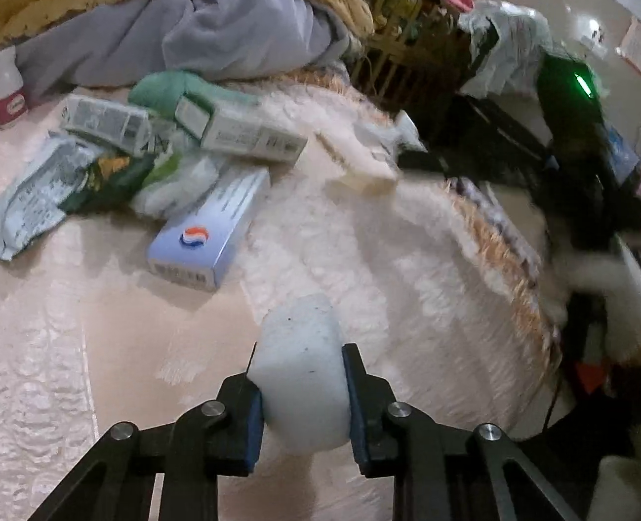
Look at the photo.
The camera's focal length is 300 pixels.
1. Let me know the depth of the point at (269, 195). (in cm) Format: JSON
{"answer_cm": 23.5}
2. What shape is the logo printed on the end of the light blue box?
Round
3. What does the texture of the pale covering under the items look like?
It looks wrinkled and slightly shiny, with a quilted, bumpy pattern in places.
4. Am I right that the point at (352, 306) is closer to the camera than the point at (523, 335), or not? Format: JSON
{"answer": true}
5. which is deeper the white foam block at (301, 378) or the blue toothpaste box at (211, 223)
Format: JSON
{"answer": "blue toothpaste box"}
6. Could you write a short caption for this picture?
A black gripper holds a white object above a pale, wrinkled surface scattered with small boxes and packets.
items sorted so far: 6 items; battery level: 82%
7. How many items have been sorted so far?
6 items
